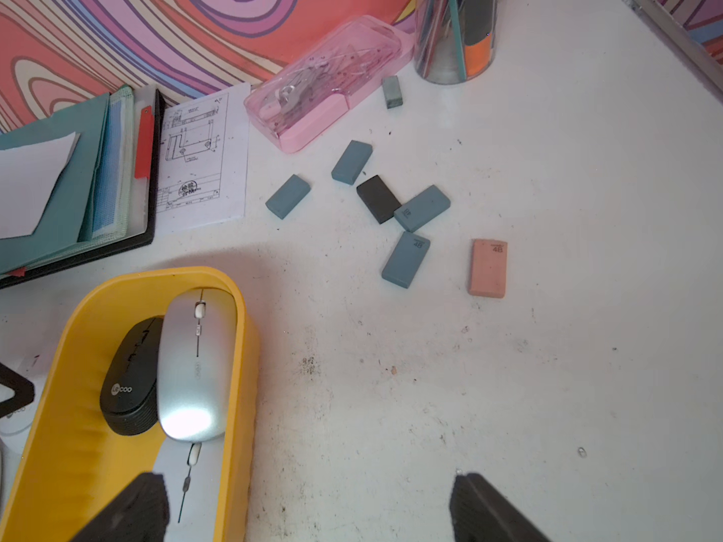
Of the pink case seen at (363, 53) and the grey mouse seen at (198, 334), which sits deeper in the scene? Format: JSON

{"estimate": "pink case"}

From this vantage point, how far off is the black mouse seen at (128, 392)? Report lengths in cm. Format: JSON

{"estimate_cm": 28.8}

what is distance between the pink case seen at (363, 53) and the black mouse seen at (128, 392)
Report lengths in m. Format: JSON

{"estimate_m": 0.434}

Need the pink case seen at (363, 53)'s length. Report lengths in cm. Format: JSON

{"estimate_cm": 20.2}

